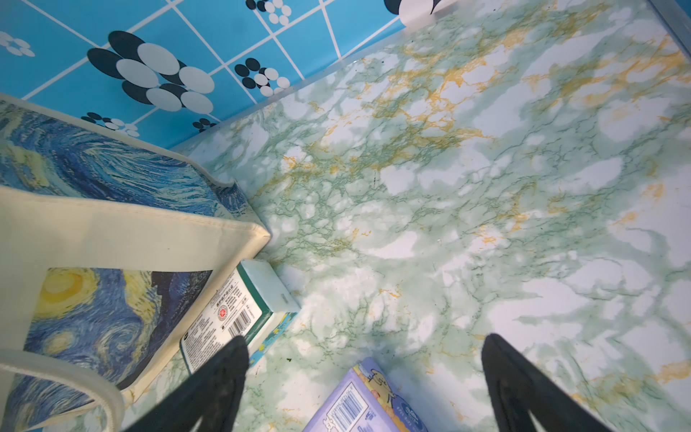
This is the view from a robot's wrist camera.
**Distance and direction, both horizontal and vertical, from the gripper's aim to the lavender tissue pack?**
right by 3 millimetres / down by 156 millimetres

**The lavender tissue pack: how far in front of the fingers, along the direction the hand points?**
58 millimetres

